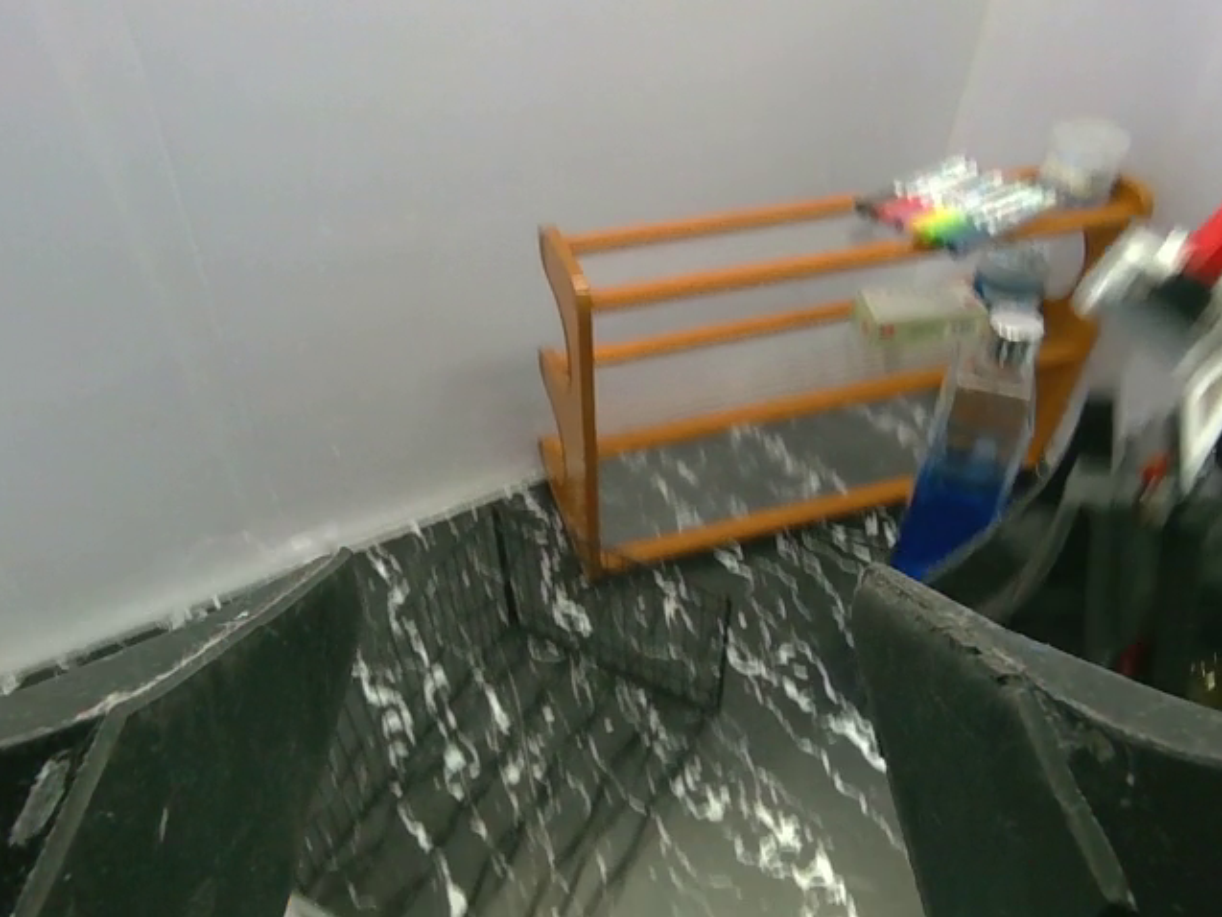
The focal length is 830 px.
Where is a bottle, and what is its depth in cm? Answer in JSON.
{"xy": [987, 394], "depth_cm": 52.8}
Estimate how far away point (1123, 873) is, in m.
0.07
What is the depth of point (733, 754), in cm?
63.6
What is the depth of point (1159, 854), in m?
0.07
